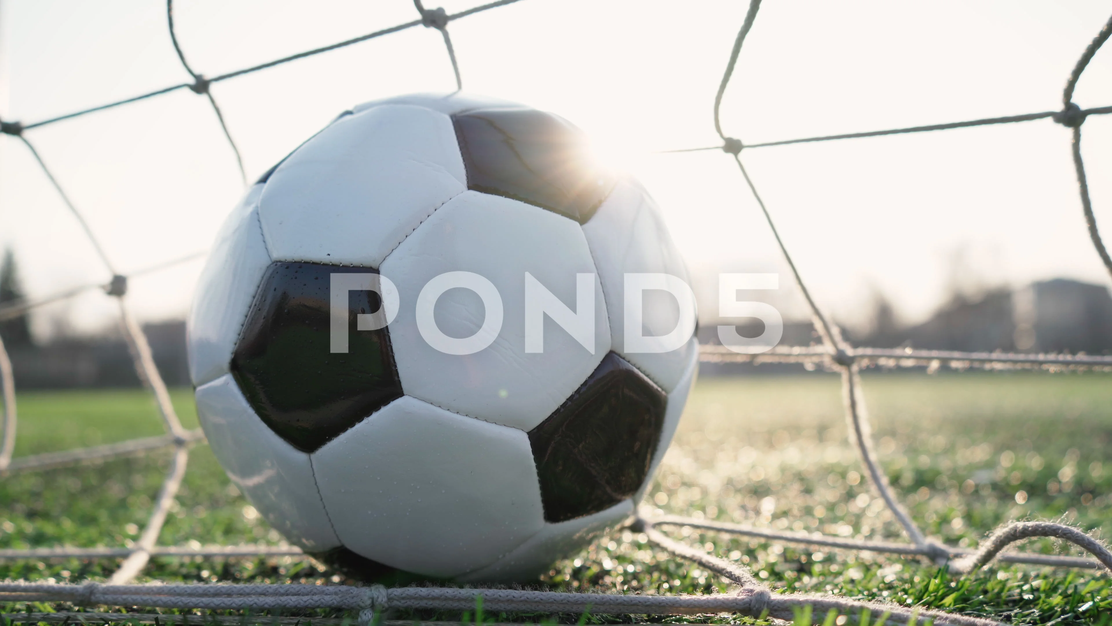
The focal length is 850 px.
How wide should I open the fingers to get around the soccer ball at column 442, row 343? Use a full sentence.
The soccer ball at column 442, row 343 measures 22.0 cm across.

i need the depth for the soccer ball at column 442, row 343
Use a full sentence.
The camera is separated from the soccer ball at column 442, row 343 by 35.1 cm.

